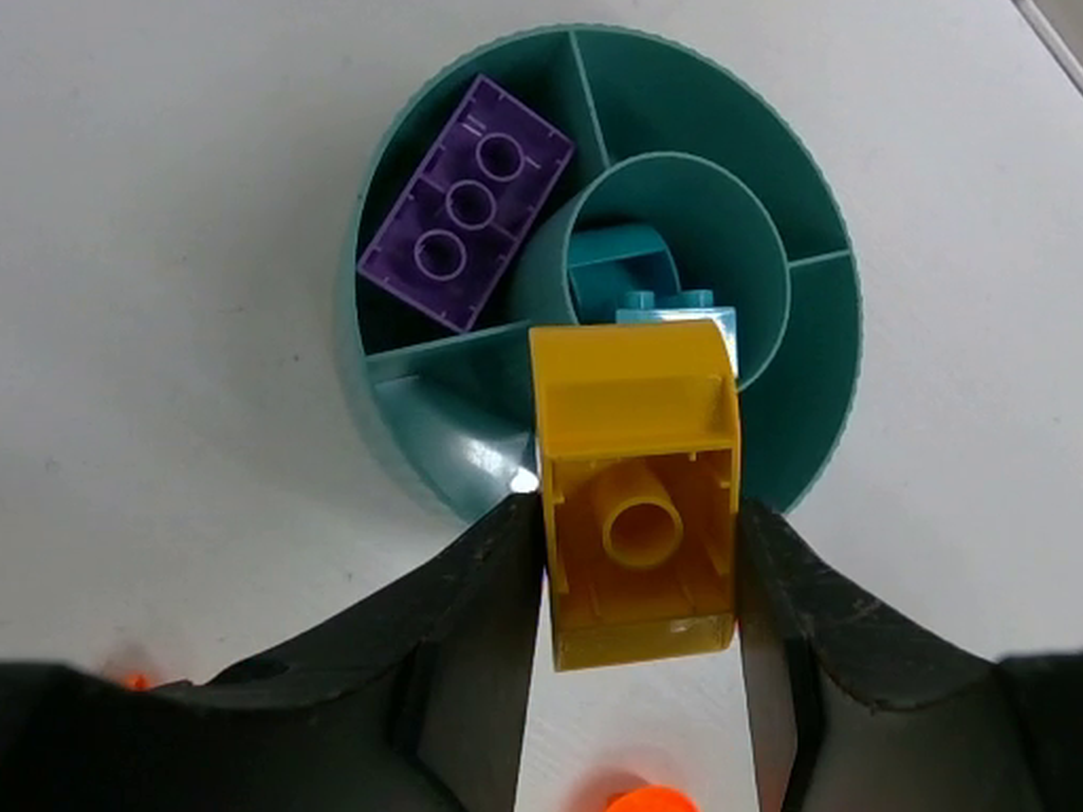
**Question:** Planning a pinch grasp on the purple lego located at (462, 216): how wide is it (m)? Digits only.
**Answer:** 0.031

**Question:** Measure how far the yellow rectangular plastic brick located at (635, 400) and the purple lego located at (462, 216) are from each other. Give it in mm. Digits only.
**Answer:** 111

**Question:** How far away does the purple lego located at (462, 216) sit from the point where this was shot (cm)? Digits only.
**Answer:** 21.9

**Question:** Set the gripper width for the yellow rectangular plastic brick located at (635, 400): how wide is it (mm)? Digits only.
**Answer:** 32

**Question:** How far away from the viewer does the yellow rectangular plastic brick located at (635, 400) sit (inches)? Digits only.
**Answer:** 5.3

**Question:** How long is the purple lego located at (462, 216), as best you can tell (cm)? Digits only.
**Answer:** 6.1

